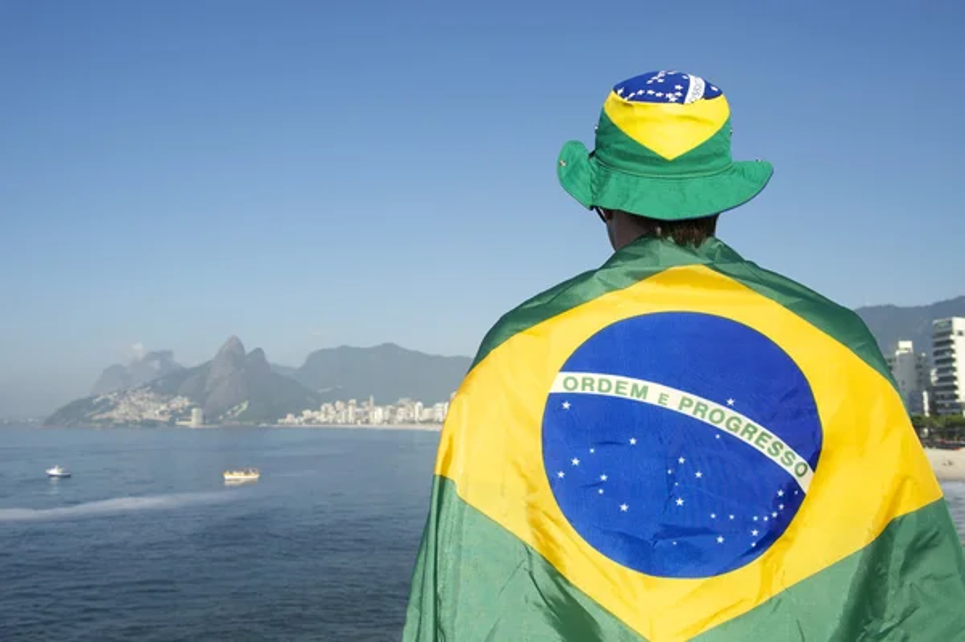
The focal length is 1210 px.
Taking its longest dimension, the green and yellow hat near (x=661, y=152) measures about thirty-four centimetres.
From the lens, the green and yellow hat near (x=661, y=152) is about one hundred ninety-seven centimetres away.
